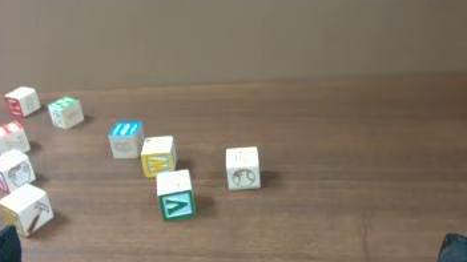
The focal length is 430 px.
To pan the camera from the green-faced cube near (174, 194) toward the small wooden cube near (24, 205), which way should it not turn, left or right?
right
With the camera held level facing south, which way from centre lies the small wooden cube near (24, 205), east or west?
east
